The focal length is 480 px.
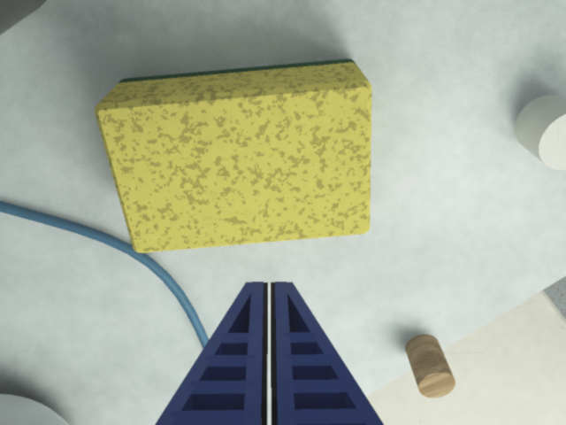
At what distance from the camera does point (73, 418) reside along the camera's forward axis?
31.6 centimetres

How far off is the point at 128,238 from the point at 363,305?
135 mm

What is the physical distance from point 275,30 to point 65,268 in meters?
0.16

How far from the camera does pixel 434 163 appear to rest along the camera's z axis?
0.23m

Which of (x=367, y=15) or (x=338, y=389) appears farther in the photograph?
(x=367, y=15)

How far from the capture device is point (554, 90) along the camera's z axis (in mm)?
217

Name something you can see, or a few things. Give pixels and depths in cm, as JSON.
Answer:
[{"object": "cap", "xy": [544, 130], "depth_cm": 20.2}, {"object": "cylinder", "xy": [430, 367], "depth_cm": 26.8}, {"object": "sponge", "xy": [240, 154], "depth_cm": 18.6}]

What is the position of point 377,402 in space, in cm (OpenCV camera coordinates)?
(6.3, 12.7, 32.3)

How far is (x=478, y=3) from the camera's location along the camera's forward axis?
0.20 m

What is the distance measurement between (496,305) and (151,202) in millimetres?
205

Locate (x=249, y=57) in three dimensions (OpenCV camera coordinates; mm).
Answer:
(-14, -66, 206)

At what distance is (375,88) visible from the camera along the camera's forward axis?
0.702 feet

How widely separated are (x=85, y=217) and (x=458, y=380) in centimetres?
25.0

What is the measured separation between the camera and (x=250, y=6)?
0.20 meters

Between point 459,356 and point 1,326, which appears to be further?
point 459,356

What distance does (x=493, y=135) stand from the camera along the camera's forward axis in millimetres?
227

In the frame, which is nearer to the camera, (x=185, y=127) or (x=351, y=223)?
(x=185, y=127)

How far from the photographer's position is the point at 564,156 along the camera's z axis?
0.682 feet
